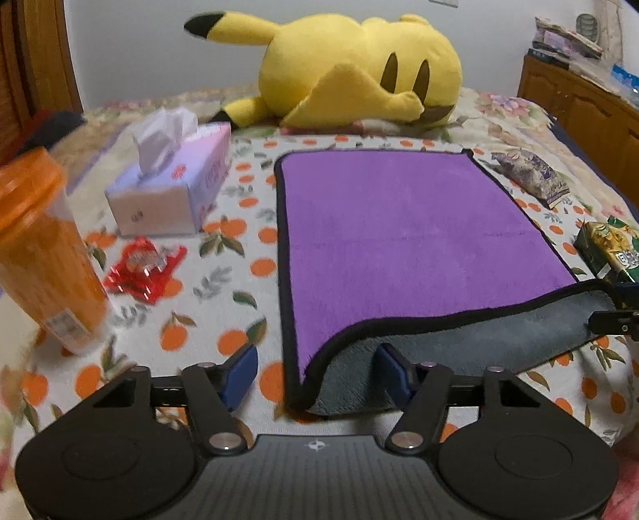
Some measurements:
Of the two, point (216,433) and point (442,87), which one is farther back?
[1] point (442,87)
[2] point (216,433)
1

Of the two, point (318,303) and point (297,428), which one is farther back?
[1] point (318,303)
[2] point (297,428)
1

Of the two, point (478,317) and point (333,197), which one is farther back?
[1] point (478,317)
[2] point (333,197)
2

